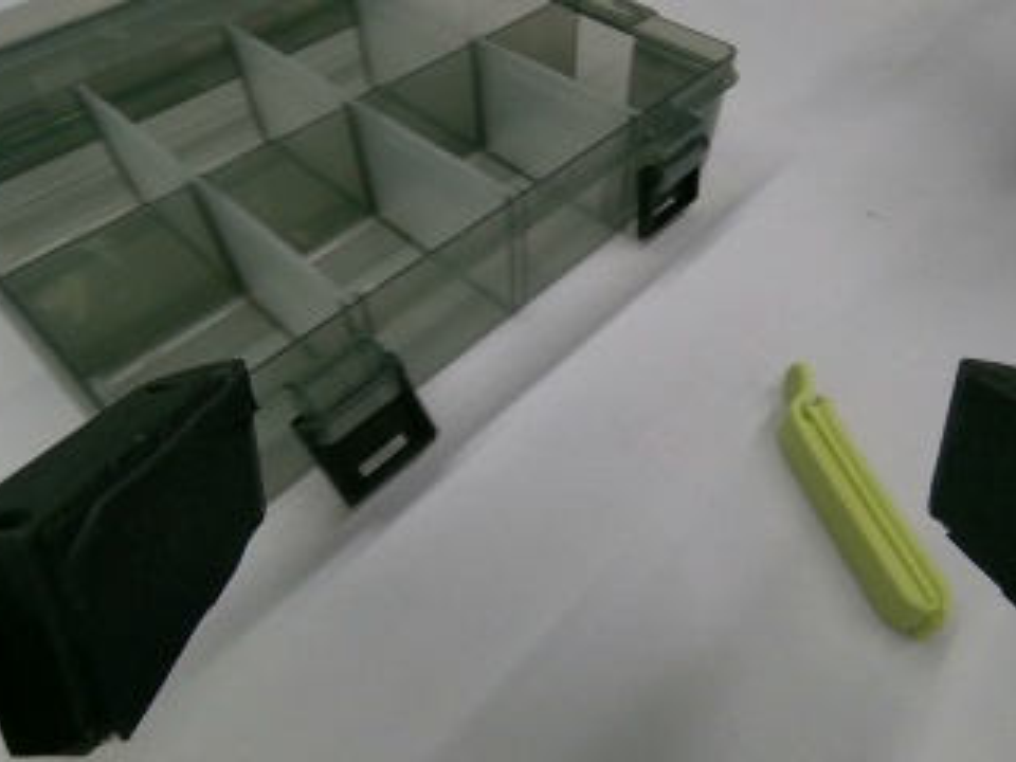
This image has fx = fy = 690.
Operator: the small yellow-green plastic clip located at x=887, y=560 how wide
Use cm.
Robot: 1.5 cm
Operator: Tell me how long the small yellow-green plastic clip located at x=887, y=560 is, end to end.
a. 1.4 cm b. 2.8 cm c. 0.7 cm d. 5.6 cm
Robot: d
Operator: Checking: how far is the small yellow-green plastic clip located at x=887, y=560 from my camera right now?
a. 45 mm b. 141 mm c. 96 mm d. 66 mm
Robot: b
